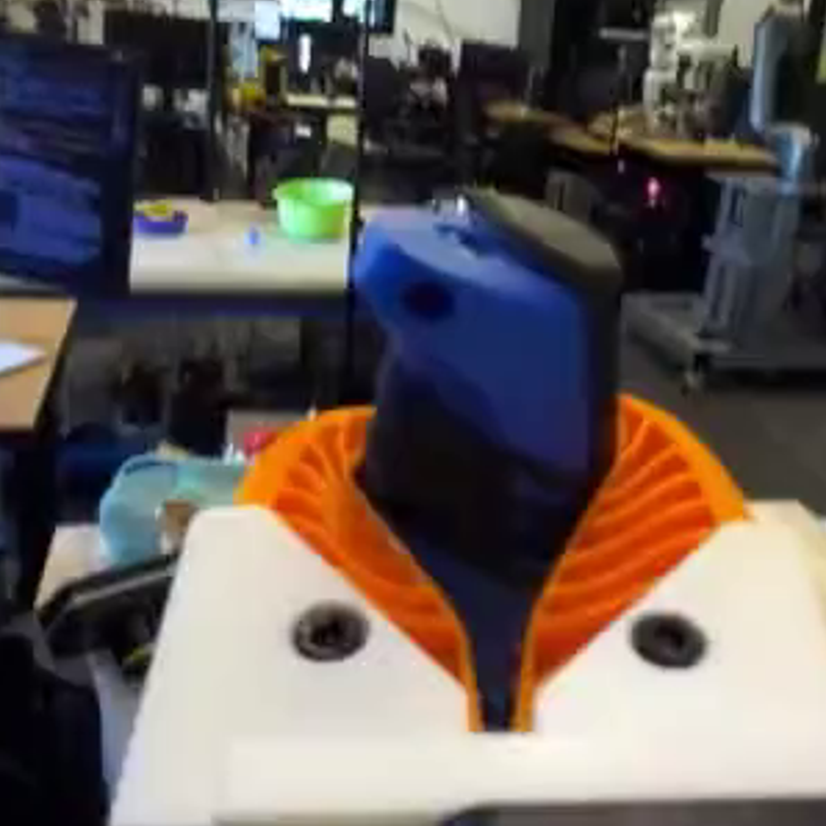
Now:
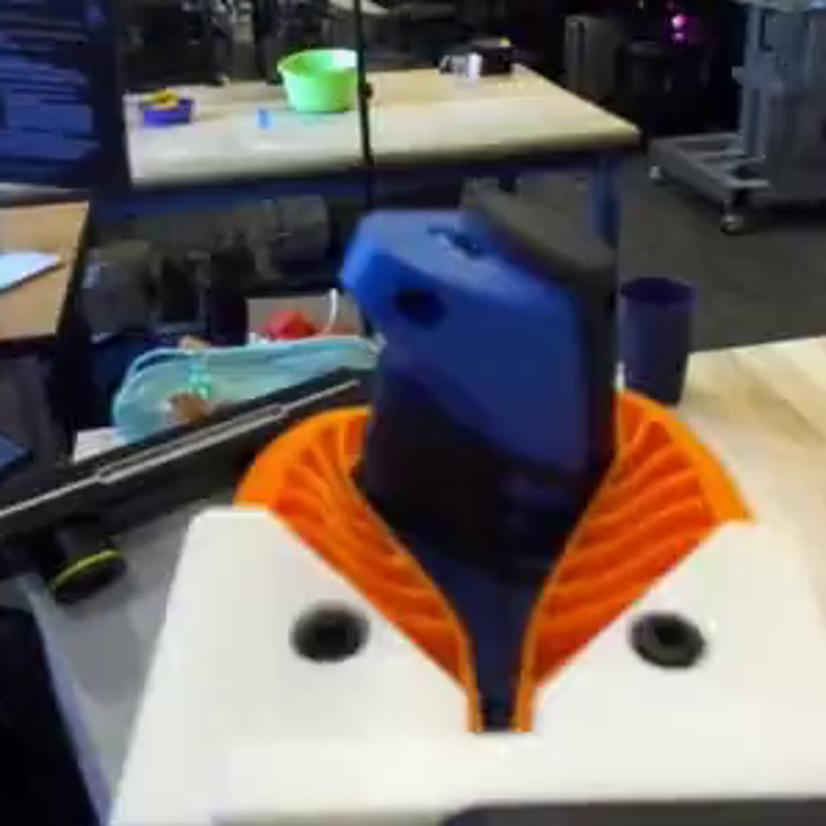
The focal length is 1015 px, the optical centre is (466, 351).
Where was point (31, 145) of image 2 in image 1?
[37, 244]
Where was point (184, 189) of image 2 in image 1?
[173, 298]
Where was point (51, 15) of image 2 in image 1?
[77, 128]
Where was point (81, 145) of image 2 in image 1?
[86, 249]
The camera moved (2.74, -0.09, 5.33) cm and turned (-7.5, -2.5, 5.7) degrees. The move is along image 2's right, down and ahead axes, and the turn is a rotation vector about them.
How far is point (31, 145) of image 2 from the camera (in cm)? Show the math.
Match in image 1: (37, 244)
Lens distortion: small
Corrected for the turn = (37, 244) rotated by (7.5, 2.5, -5.7) degrees = (65, 152)
Parallax in x = 65 - 31 = 34 px
Pixels from centre = 65 - 466 = -401 px
Depth = (focal length · move right - pixels from centre · move ahead) / parallax = (1015 · 2.74 - (-401) · 5.33) / 34 = (2781.1 - (-2137.33)) / 34 = 4918.43 / 34 = 144.7 cm
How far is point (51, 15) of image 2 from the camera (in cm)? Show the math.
Match in image 1: (77, 128)
Lens distortion: small
Corrected for the turn = (77, 128) rotated by (7.5, 2.5, -5.7) degrees = (87, 28)
Parallax in x = 87 - 51 = 36 px
Pixels from centre = 87 - 466 = -379 px
Depth = (focal length · move right - pixels from centre · move ahead) / parallax = (1015 · 2.74 - (-379) · 5.33) / 36 = (2781.1 - (-2020.07)) / 36 = 4801.17 / 36 = 133.4 cm
